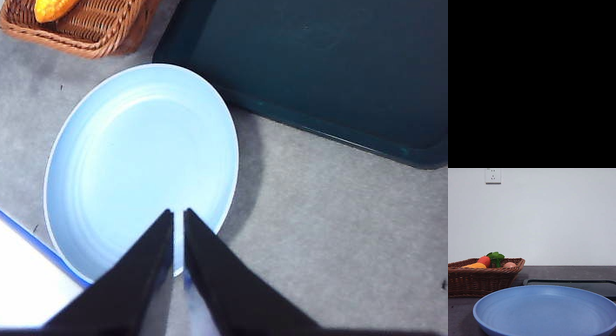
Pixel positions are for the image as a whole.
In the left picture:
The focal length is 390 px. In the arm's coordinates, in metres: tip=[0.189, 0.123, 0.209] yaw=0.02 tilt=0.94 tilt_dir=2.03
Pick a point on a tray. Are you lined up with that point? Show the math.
Tray: at (326, 40)
Where the gripper would land if it went straight down: (312, 272)
Gap right in the image ~ 0.038 m
Gap up in the image ~ 0.170 m
Image right, in the arm's axes = (cos(yaw), sin(yaw)) = (cos(0.02), sin(0.02)) = (1.000, 0.020)
Image up, in the arm's axes = (-sin(yaw), cos(yaw)) = (-0.020, 1.000)
Move = gap right * image right + gap up * image up = 0.038 * (1.000, 0.020) + 0.170 * (-0.020, 1.000) = (0.035, 0.171) m
Goal = tip + move = (0.189, 0.123) + (0.035, 0.171) = (0.224, 0.294) m
Distance to move = sqrt(0.035**2 + 0.171**2) = 0.175 m
Lined up (within 0.02 m)? 0.175 >= 0.02, so no
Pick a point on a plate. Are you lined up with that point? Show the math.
Plate: at (144, 163)
Where the gripper would land if it went straight down: (312, 272)
Gap right in the image ~ -0.136 m
Gap up in the image ~ 0.100 m
Image right, in the arm's axes = (cos(yaw), sin(yaw)) = (cos(0.02), sin(0.02)) = (1.000, 0.020)
Image up, in the arm's axes = (-sin(yaw), cos(yaw)) = (-0.020, 1.000)
Move = gap right * image right + gap up * image up = -0.136 * (1.000, 0.020) + 0.100 * (-0.020, 1.000) = (-0.138, 0.097) m
Goal = tip + move = (0.189, 0.123) + (-0.138, 0.097) = (0.051, 0.220) m
Distance to move = sqrt((-0.138)**2 + 0.097**2) = 0.169 m
Lined up (within 0.02 m)? 0.169 >= 0.02, so no
